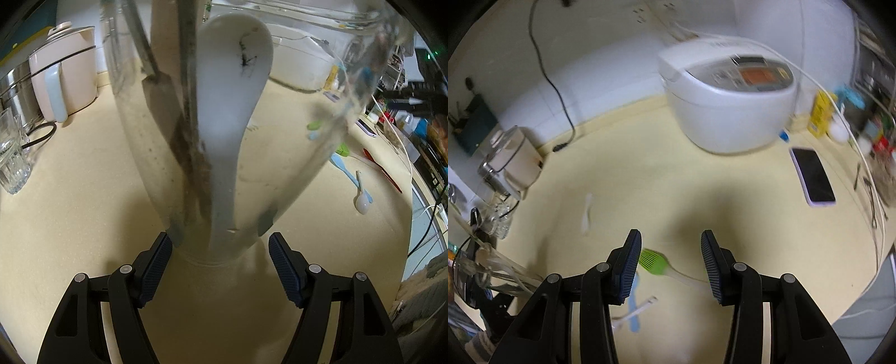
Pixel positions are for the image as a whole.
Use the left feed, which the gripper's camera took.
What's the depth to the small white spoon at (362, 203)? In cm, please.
Approximately 16.5 cm.
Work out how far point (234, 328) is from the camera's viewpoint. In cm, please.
Approximately 9.0 cm.
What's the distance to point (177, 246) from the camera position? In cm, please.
Approximately 12.2 cm.
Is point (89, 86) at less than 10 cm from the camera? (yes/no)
No.
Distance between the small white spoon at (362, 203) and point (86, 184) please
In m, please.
Approximately 0.330 m.
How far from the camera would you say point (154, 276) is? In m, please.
Approximately 0.077 m.
